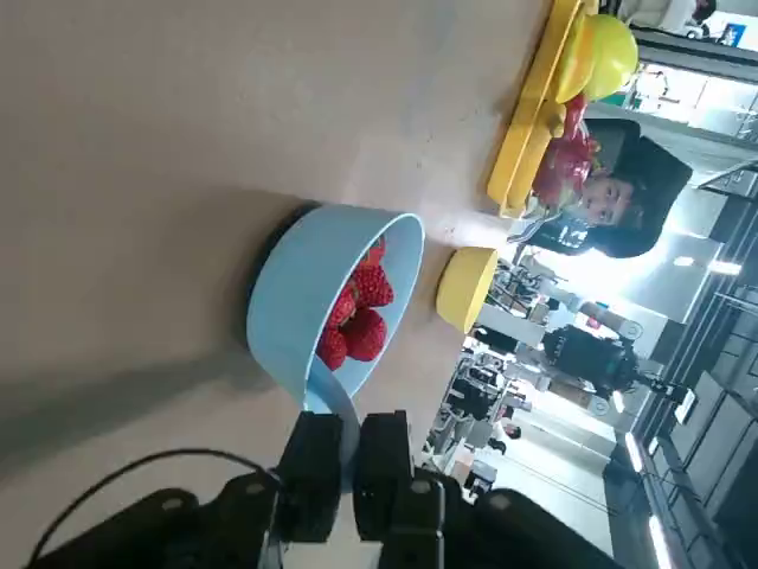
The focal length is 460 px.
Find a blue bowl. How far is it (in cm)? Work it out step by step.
Pixel: (303, 275)
Endpoints: (284, 388), (374, 209)
Size in the image = sqrt((374 - 284)**2 + (388 - 209)**2) = 200 px
True size ~ 9.3 cm
Distance = focal length * true size / size in the image = 460 * 9.3 / 200 = 21.4 cm
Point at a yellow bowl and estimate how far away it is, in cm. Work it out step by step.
Pixel: (469, 272)
Endpoints: (450, 322), (478, 248)
Size in the image = sqrt((478 - 450)**2 + (322 - 248)**2) = 79 px
True size ~ 9.9 cm
Distance = focal length * true size / size in the image = 460 * 9.9 / 79 = 57.6 cm
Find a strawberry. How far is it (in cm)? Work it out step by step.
Pixel: (364, 331)
Endpoints: (348, 355), (380, 317)
Size in the image = sqrt((380 - 348)**2 + (355 - 317)**2) = 50 px
True size ~ 2.9 cm
Distance = focal length * true size / size in the image = 460 * 2.9 / 50 = 26.7 cm
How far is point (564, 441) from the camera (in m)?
6.70
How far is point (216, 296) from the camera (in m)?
0.20
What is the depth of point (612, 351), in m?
2.26
